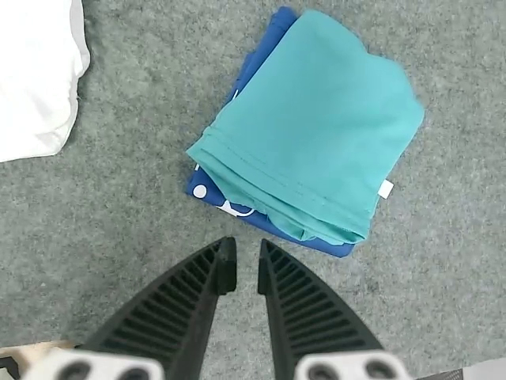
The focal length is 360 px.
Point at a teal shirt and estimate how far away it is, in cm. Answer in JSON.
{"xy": [316, 119], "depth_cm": 27.8}
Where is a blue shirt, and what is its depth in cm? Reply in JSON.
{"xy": [214, 186], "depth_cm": 27.4}
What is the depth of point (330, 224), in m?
0.267
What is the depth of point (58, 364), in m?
0.072
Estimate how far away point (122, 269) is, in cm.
27.2
